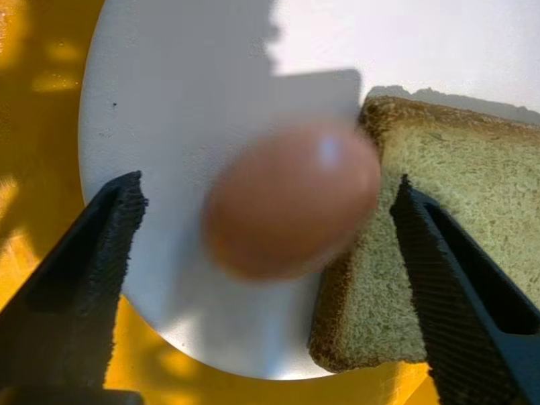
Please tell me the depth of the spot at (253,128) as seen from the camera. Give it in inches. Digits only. 5.4
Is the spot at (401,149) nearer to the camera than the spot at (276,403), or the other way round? spot at (401,149)
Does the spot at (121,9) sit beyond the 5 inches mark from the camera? No.
